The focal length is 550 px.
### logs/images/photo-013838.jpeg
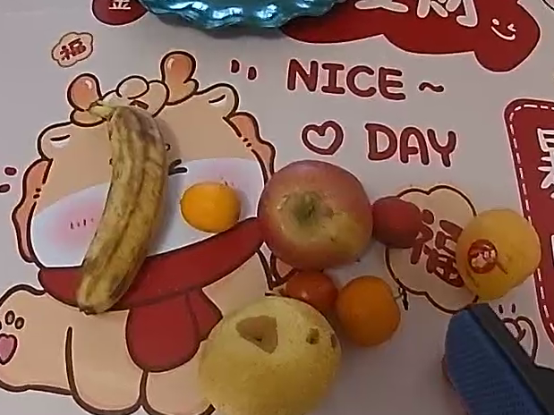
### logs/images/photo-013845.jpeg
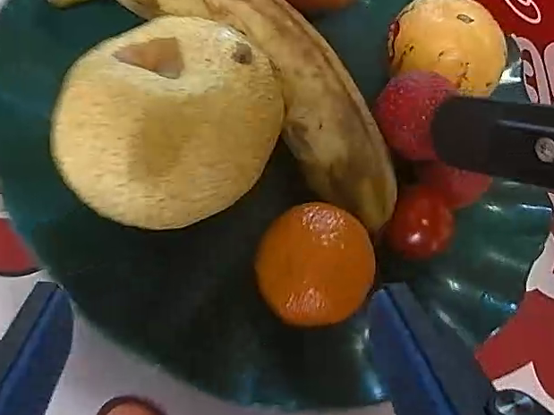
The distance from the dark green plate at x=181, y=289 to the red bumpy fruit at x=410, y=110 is 10.3 cm.
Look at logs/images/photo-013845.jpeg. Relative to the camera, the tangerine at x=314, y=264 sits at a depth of 16.5 cm.
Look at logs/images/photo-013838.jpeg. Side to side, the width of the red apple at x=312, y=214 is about 6.2 cm.
